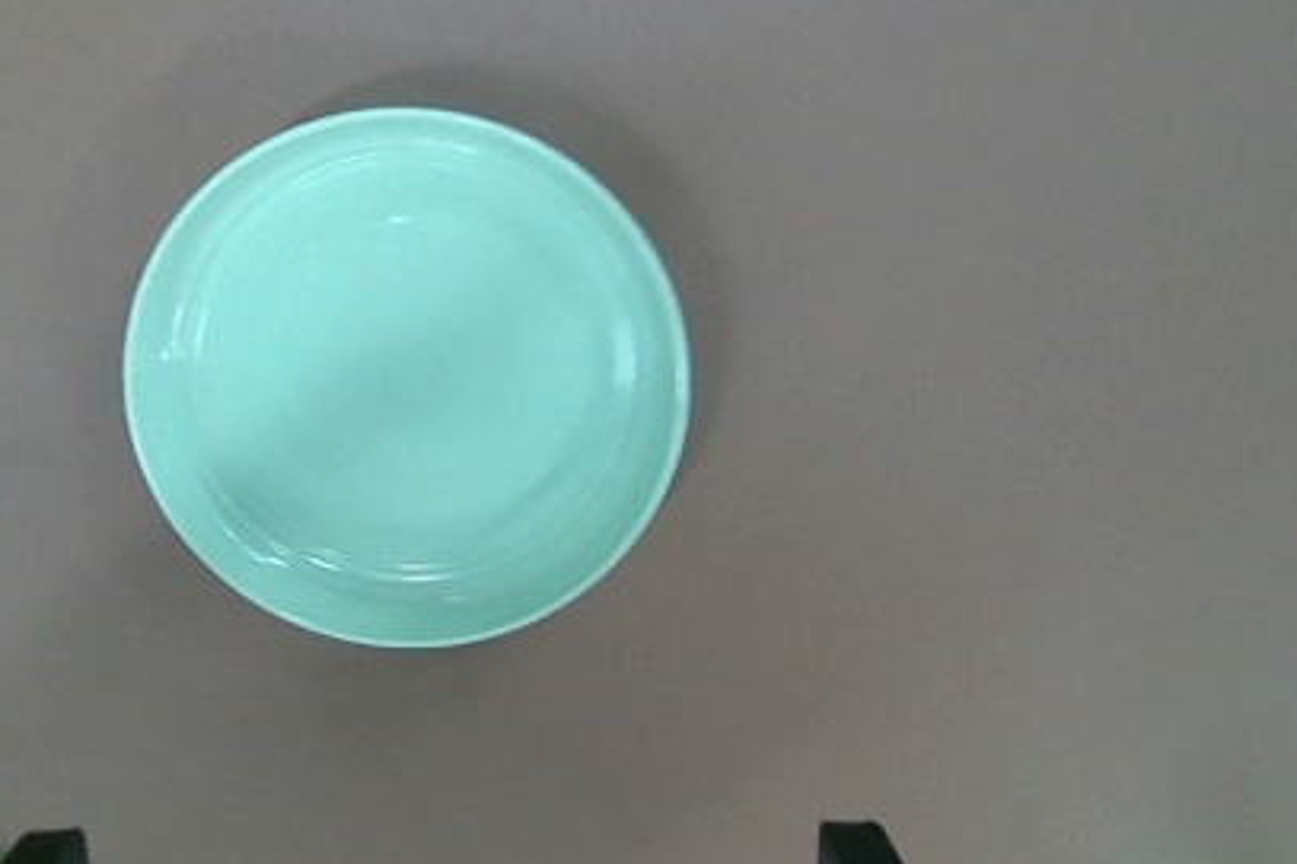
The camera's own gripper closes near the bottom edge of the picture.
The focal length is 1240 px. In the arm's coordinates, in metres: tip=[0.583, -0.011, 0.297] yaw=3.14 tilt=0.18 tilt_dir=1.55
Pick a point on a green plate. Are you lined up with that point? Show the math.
Green plate: pixel (412, 361)
Where the gripper would land: (499, 325)
Error right in the picture ≈ -0.032 m
Error up in the picture ≈ -0.013 m
Picture right, in the arm's axes = (cos(yaw), sin(yaw)) = (cos(3.14), sin(3.14)) = (-1.000, 0.002)
Picture up, in the arm's axes = (-sin(yaw), cos(yaw)) = (-0.002, -1.000)
Move = error right · picture right + error up · picture up = -0.032 · (-1.000, 0.002) + (-0.013) · (-0.002, -1.000) = (0.032, 0.013) m
Goal = tip + move = (0.583, -0.011) + (0.032, 0.013) = (0.615, 0.002) m
Length of the move = √(0.032² + 0.013²) = 0.035 m
Lined up (within 0.02 m)? 0.035 ≥ 0.02, so no
